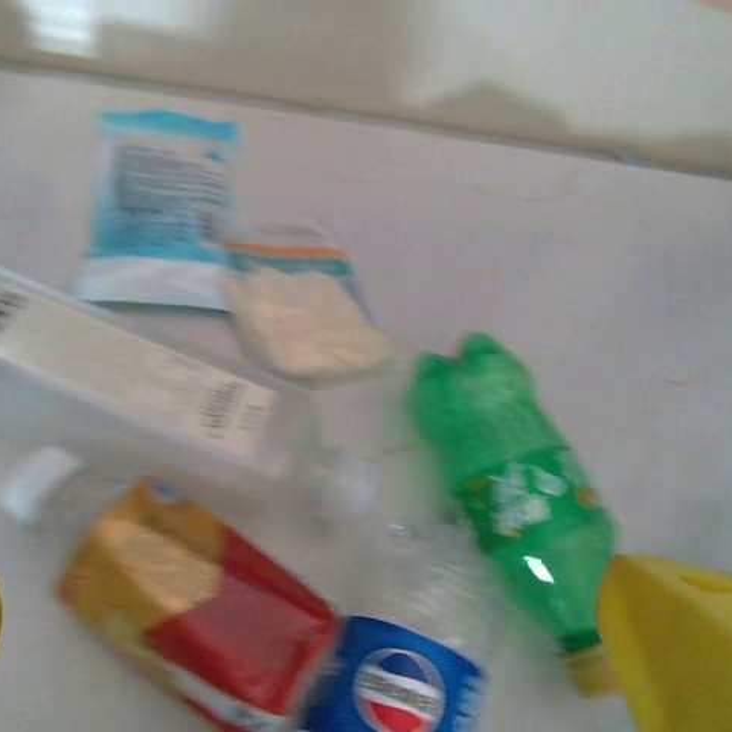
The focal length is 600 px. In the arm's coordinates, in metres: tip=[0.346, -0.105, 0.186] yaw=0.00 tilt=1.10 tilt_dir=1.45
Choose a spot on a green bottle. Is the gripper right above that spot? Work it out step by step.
Green bottle: at (514, 473)
Spot straight below the gripper: (209, 695)
Offset right in the picture ≈ 0.121 m
Offset up in the picture ≈ 0.085 m
Picture right, in the arm's axes = (cos(yaw), sin(yaw)) = (cos(0.00), sin(0.00)) = (1.000, 0.000)
Picture up, in the arm's axes = (-sin(yaw), cos(yaw)) = (0.000, 1.000)
Move = offset right · picture right + offset up · picture up = 0.121 · (1.000, 0.000) + 0.085 · (0.000, 1.000) = (0.121, 0.085) m
New position = tip + move = (0.346, -0.105) + (0.121, 0.085) = (0.467, -0.020) m
Length of the move = √(0.121² + 0.085²) = 0.148 m
Lined up (within 0.02 m)? 0.148 ≥ 0.02, so no
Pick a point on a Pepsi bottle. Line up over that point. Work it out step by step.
Pepsi bottle: at (404, 671)
Spot straight below the gripper: (209, 695)
Offset right in the picture ≈ 0.064 m
Offset up in the picture ≈ 0.008 m
Picture right, in the arm's axes = (cos(yaw), sin(yaw)) = (cos(0.00), sin(0.00)) = (1.000, 0.000)
Picture up, in the arm's axes = (-sin(yaw), cos(yaw)) = (0.000, 1.000)
Move = offset right · picture right + offset up · picture up = 0.064 · (1.000, 0.000) + 0.008 · (0.000, 1.000) = (0.064, 0.008) m
New position = tip + move = (0.346, -0.105) + (0.064, 0.008) = (0.410, -0.097) m
Length of the move = √(0.064² + 0.008²) = 0.064 m
Lined up already (within 0.02 m)? 0.064 ≥ 0.02, so no
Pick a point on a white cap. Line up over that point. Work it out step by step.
White cap: at (29, 487)
Spot straight below the gripper: (209, 695)
Offset right in the picture ≈ -0.071 m
Offset up in the picture ≈ 0.068 m
Picture right, in the arm's axes = (cos(yaw), sin(yaw)) = (cos(0.00), sin(0.00)) = (1.000, 0.000)
Picture up, in the arm's axes = (-sin(yaw), cos(yaw)) = (0.000, 1.000)
Move = offset right · picture right + offset up · picture up = -0.071 · (1.000, 0.000) + 0.068 · (0.000, 1.000) = (-0.071, 0.068) m
New position = tip + move = (0.346, -0.105) + (-0.071, 0.068) = (0.275, -0.037) m
Length of the move = √((-0.071)² + 0.068²) = 0.098 m
Lined up already (within 0.02 m)? 0.098 ≥ 0.02, so no
